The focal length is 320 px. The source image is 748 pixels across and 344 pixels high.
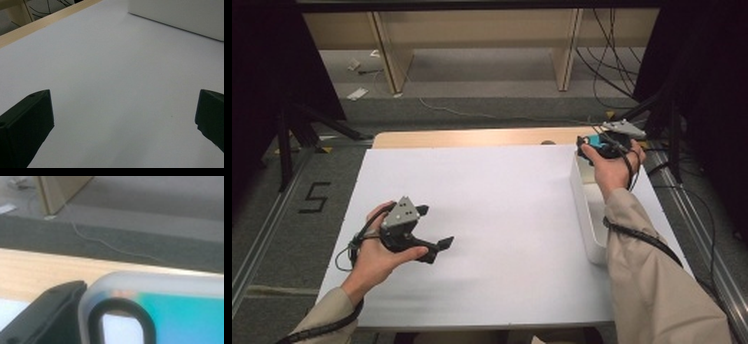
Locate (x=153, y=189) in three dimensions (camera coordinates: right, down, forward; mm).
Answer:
(269, -435, 2008)

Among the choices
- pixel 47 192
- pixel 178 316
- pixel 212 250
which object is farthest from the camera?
pixel 47 192

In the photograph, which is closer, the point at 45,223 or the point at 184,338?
the point at 184,338

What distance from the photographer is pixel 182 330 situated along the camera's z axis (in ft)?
0.225

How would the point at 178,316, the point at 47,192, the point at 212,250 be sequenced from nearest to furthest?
the point at 178,316 → the point at 212,250 → the point at 47,192

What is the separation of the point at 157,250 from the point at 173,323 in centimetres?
142.6

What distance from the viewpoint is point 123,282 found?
7.0cm

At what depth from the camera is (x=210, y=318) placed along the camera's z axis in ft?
0.217

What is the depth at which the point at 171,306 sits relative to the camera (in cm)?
6.7

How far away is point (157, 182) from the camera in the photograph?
2.102 m

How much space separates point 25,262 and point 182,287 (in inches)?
13.39

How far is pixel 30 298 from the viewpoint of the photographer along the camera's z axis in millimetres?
334

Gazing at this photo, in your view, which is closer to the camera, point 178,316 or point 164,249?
point 178,316

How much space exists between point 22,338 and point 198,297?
0.038 metres

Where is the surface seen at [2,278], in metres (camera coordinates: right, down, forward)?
(-0.113, 0.020, 0.367)

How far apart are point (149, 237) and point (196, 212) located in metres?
0.374

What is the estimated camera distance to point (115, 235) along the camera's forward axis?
160.2cm

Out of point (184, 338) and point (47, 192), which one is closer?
point (184, 338)

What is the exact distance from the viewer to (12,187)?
2134 millimetres

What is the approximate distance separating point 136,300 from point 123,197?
1906mm

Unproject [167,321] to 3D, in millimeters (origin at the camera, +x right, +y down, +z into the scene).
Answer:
(12, 13, 69)

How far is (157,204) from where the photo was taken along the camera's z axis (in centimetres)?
184.9
